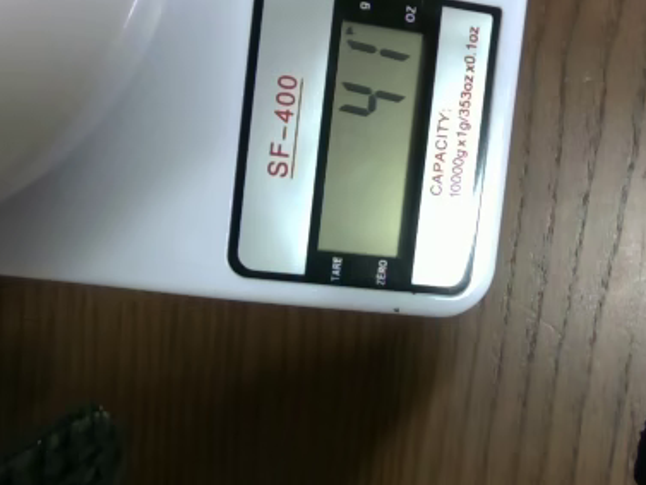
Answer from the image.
Operator: Estimate the actual length of the display at (377, 69). Round it. Answer in a sentence.
Robot: I'd say 5cm.
Operator: Would you mind estimating how wide the display at (377, 69) is? Round it. Answer in a sentence.
Robot: It's about 2cm across.
Operator: What distance separates the scale from the camera? Round it. Answer in a sentence.
Robot: The scale sits about 12cm away.
